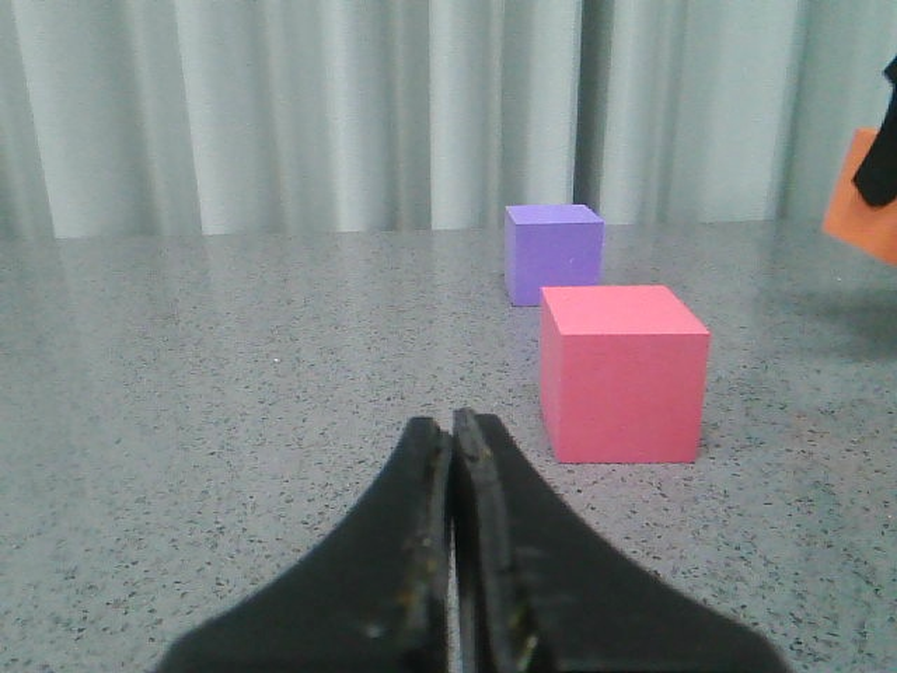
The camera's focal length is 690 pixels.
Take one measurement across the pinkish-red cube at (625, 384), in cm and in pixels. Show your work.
Actual span ≈ 8.0 cm
Edges: (625, 286), (625, 461)
Span in the image = 461 − 286 = 175 px
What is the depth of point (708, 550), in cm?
24.4
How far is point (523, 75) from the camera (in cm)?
66.3
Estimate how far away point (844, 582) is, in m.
0.229
